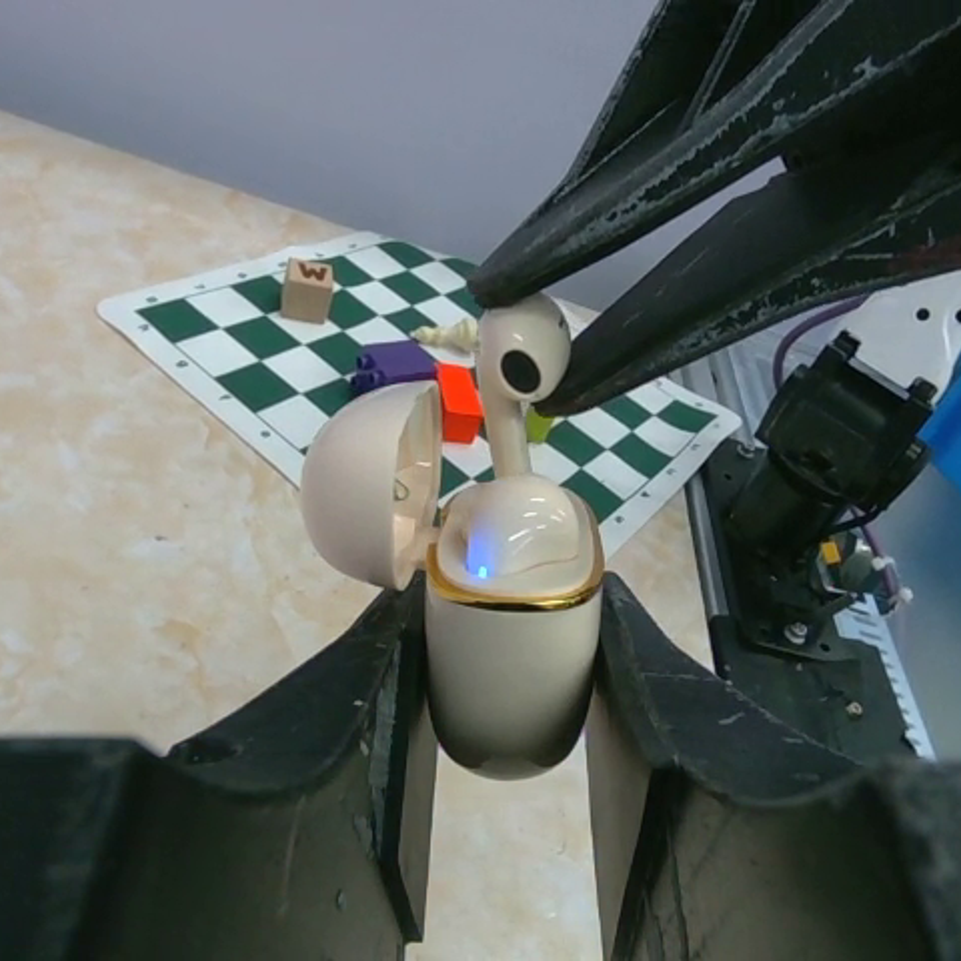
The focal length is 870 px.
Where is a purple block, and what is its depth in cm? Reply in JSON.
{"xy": [393, 363], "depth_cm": 53.8}
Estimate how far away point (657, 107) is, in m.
0.146
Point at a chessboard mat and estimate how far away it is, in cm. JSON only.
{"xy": [229, 331], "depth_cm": 55.6}
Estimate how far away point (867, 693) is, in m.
0.503
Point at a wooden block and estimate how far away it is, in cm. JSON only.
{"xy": [309, 289], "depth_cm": 57.8}
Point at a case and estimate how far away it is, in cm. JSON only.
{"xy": [513, 663], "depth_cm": 10.1}
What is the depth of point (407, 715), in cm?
9.5
